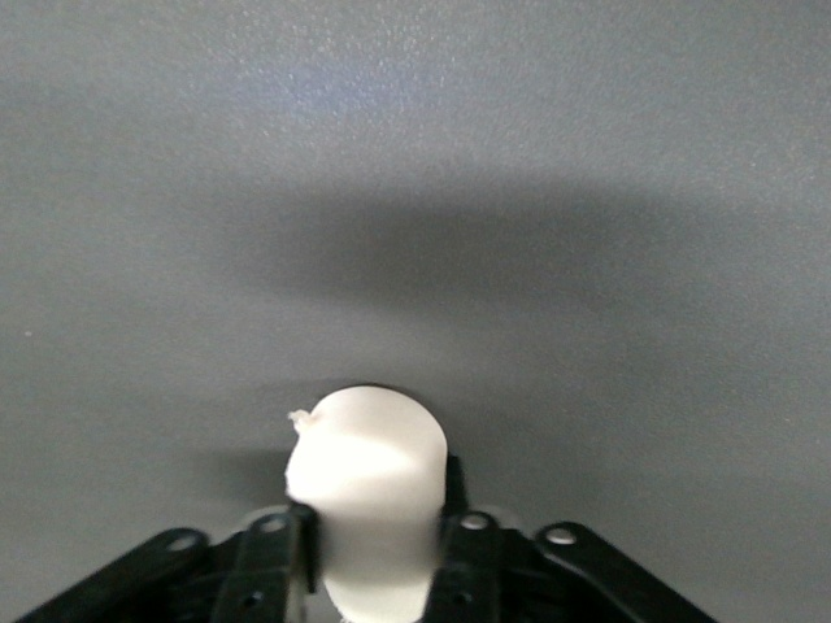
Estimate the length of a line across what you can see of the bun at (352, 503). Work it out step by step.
Physical size ~ 3.8 cm
Edges: (294, 501), (442, 507)
Size in pixels = sqrt((442 - 294)**2 + (507 - 501)**2) = 148 px
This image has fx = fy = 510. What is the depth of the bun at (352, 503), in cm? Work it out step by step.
Depth = focal length * physical size / size in pixels = 510 * 3.8 / 148 = 13.1 cm
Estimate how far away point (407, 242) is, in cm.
13.5
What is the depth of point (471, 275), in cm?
13.7
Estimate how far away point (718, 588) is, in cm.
17.0
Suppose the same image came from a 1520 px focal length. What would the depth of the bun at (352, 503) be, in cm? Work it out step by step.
Depth = focal length * physical size / size in pixels = 1520 * 3.8 / 148 = 39.0 cm
